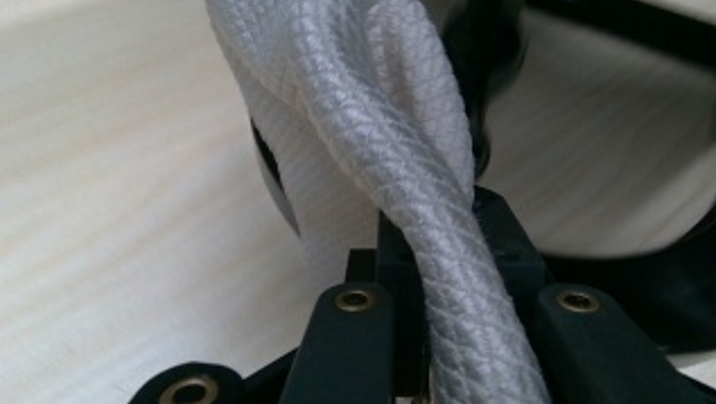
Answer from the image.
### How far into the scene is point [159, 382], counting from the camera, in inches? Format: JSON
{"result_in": 2.5}

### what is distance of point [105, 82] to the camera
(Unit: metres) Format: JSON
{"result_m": 0.239}

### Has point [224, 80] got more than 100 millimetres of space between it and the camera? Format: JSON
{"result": true}

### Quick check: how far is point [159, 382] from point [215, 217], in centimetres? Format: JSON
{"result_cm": 13.5}

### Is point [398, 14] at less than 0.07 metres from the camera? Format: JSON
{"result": false}

